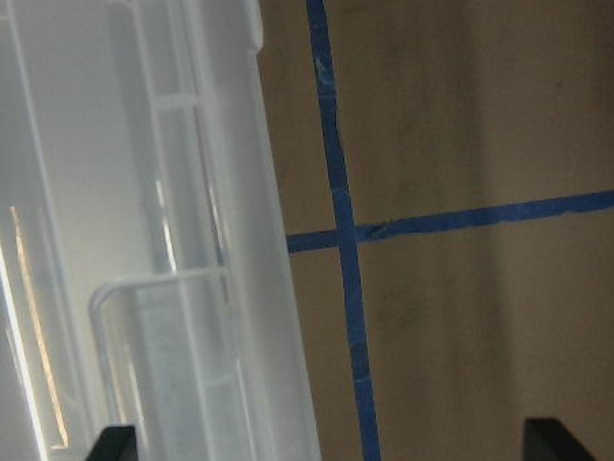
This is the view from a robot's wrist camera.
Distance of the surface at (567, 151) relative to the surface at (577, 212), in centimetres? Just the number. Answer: 3
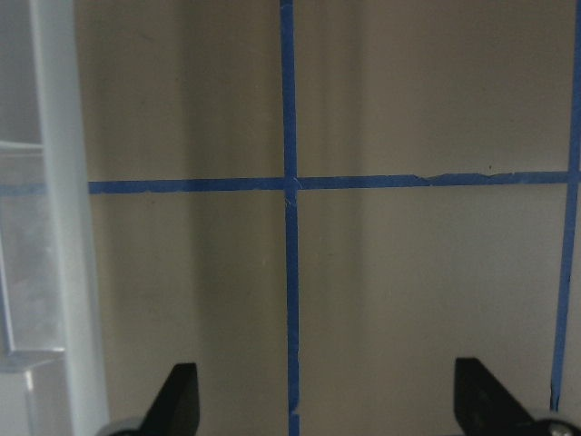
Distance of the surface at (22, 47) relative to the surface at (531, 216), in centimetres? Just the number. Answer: 43
